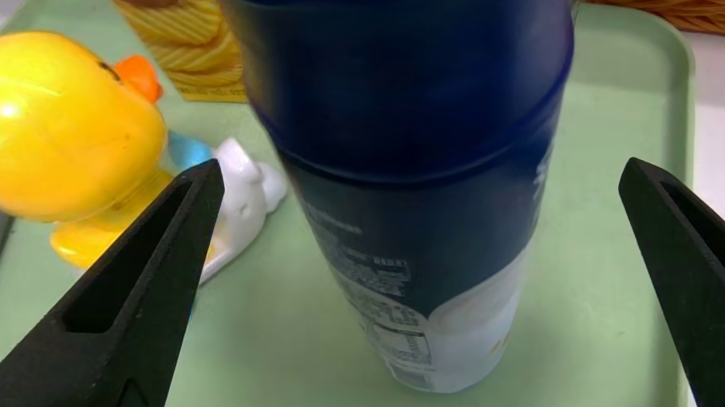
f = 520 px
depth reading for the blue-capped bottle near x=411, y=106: 6 centimeters
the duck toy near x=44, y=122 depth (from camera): 13 centimeters
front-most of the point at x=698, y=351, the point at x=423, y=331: the point at x=698, y=351
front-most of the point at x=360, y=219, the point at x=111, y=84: the point at x=360, y=219
